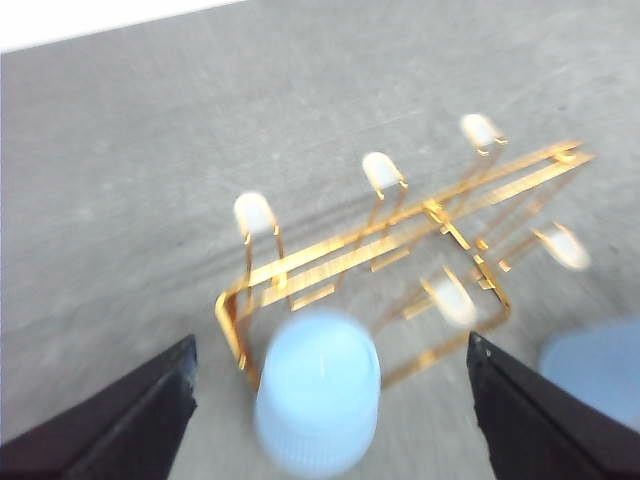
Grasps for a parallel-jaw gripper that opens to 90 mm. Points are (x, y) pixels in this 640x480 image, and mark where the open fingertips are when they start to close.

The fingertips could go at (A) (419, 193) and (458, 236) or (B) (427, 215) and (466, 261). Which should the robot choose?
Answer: A

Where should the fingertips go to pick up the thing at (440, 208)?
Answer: [[391, 191], [466, 243]]

